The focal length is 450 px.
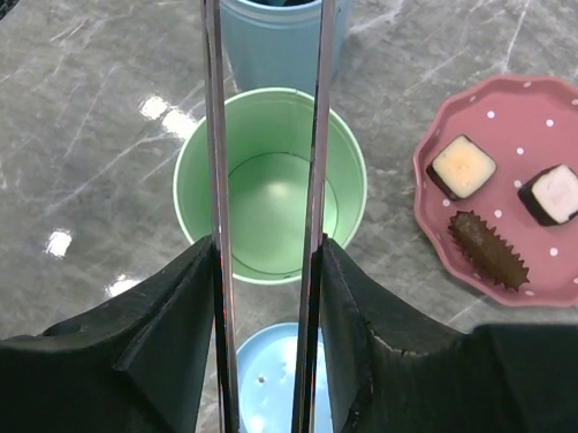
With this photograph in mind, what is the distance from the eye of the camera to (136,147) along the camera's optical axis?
39.9 cm

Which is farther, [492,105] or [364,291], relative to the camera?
[492,105]

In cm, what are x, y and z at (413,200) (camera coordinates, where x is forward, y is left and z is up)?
(39.6, -10.9, 1.4)

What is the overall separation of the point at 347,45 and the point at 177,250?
23.9cm

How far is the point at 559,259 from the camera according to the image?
15.12 inches

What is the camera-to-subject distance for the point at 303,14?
0.843 ft

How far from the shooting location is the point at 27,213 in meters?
0.394

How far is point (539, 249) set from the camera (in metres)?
0.384

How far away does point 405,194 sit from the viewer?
39.7 centimetres

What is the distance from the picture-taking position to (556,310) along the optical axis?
0.389 m

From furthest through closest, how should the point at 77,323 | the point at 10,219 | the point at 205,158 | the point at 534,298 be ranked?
the point at 10,219 → the point at 534,298 → the point at 205,158 → the point at 77,323

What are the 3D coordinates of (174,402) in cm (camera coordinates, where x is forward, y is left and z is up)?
(9.5, 2.4, -3.8)

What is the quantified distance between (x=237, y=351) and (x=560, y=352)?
13.74 inches

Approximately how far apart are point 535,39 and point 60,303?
48.8 cm

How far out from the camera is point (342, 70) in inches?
16.03

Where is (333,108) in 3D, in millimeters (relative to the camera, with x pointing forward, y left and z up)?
(404, -40, 97)

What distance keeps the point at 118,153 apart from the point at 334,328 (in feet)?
1.146

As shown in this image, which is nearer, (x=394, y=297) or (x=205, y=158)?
(x=394, y=297)

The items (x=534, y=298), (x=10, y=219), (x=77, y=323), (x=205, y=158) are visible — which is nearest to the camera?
(x=77, y=323)

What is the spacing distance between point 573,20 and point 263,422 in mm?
453

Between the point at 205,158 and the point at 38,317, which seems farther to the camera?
the point at 38,317

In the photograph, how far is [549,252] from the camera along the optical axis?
0.384 metres

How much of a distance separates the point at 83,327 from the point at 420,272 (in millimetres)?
348
